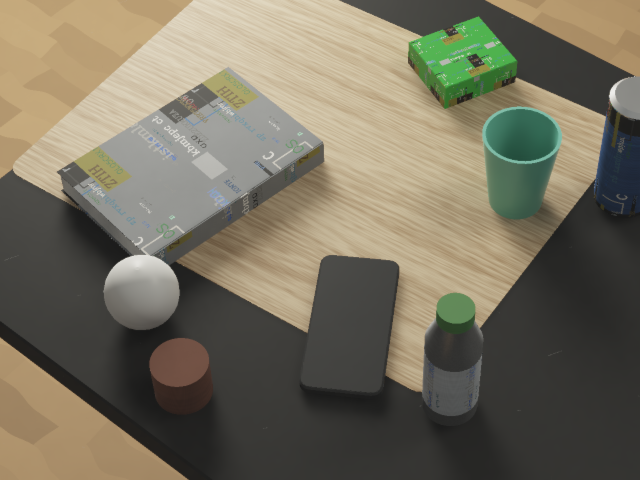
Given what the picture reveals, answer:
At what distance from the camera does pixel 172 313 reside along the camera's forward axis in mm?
1288

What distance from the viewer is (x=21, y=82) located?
269.4cm

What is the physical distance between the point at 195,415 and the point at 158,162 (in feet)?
0.88

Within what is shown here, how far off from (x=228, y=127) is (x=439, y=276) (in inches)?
10.00

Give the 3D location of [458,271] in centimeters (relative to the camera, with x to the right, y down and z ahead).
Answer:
(12.3, 2.8, 133.6)

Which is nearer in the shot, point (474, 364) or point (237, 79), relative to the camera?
point (474, 364)

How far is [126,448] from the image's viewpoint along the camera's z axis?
7.179 ft

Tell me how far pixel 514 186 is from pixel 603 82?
0.717 ft

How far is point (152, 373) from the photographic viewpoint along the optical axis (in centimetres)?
122.5

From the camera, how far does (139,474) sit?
2.16 m

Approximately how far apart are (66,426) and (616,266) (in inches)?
43.93

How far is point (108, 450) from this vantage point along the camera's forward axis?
218.7cm

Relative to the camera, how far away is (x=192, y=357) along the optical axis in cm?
123.4

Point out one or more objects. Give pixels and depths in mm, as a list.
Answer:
- book (191, 168): 1390 mm
- bottle (452, 362): 1163 mm

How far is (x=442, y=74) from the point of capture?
1457 mm

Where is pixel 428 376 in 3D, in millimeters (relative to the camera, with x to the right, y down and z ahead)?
(86, 109, 1196)

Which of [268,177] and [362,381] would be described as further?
[268,177]

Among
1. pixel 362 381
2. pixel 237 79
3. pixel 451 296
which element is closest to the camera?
pixel 451 296
